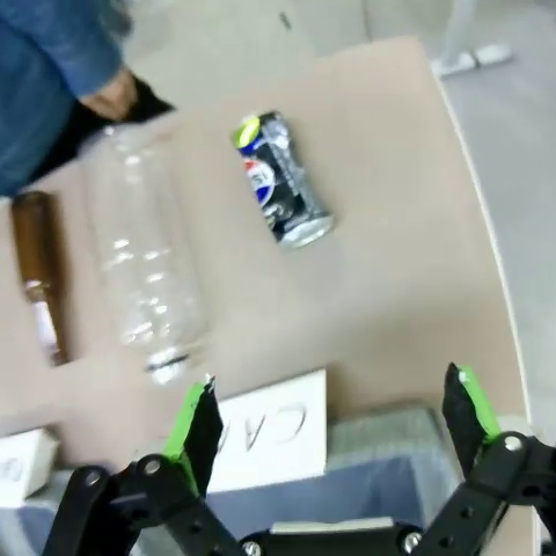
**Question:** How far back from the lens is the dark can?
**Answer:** The depth is 13 inches.

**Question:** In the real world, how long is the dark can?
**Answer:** close to 5 inches

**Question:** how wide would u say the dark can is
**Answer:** Looks like 2 inches.

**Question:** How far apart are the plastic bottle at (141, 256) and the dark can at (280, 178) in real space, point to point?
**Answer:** I'd say 7 inches.

